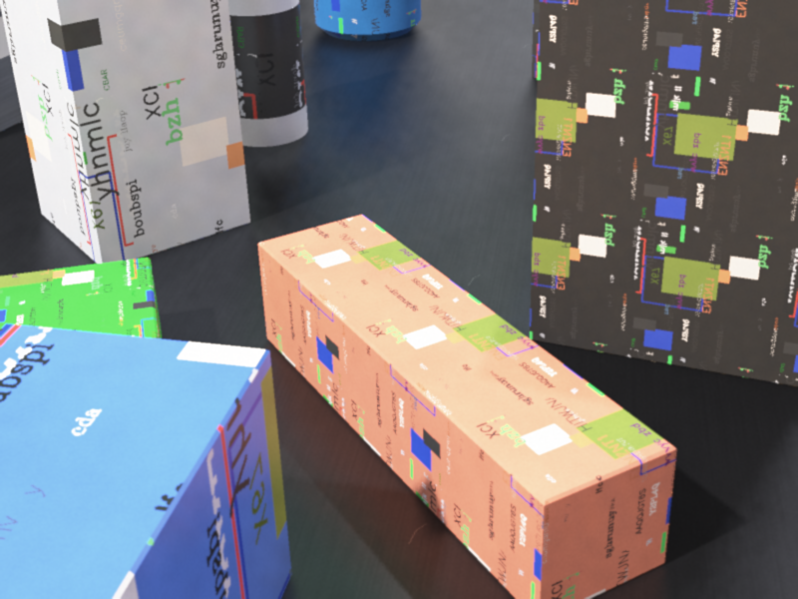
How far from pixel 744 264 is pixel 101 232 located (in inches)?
10.04

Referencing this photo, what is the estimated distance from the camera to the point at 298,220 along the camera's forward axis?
1.723ft

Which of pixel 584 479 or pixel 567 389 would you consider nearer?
pixel 584 479

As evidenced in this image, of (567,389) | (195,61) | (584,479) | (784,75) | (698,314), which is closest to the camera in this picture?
(584,479)

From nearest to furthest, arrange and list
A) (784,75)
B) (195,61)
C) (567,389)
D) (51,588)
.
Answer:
(51,588) → (567,389) → (784,75) → (195,61)

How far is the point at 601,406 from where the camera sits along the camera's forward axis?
32.2 cm

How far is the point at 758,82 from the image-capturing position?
35.5 centimetres

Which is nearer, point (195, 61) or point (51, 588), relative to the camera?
point (51, 588)

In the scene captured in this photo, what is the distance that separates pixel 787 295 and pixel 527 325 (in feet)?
0.32

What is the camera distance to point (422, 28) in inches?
30.53

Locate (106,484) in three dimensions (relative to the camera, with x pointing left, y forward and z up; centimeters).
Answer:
(6.1, 24.4, -3.9)

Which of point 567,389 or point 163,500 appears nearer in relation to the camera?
point 163,500

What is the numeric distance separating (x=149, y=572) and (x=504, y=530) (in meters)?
0.11

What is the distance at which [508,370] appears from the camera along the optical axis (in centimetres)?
33.9

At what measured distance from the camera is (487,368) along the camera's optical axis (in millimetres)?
340

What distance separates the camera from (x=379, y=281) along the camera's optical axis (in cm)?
38.8

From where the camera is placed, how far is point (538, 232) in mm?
407

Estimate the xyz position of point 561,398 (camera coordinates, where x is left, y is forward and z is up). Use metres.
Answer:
(-0.045, 0.326, -0.028)

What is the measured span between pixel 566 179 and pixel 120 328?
15.6 cm

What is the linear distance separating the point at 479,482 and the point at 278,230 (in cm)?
23.0

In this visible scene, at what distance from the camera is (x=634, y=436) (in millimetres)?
309

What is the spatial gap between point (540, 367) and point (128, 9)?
0.23 meters

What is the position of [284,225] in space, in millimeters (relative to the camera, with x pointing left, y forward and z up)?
(51, 521, 33)
